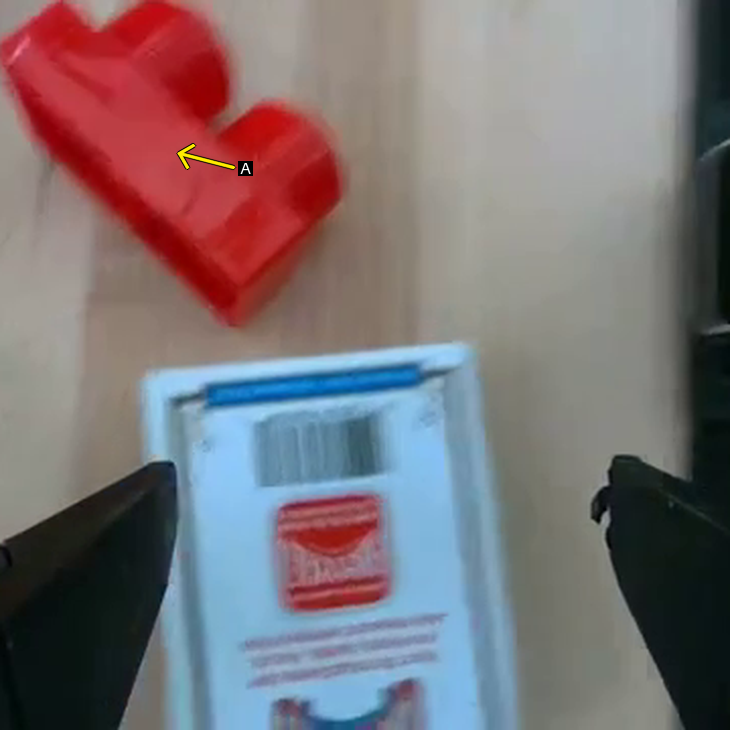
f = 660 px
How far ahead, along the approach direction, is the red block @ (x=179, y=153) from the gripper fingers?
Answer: Roughly 2.8 cm ahead of the tips.
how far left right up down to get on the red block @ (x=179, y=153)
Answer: Move the gripper 3.7 cm left and 5.2 cm up.
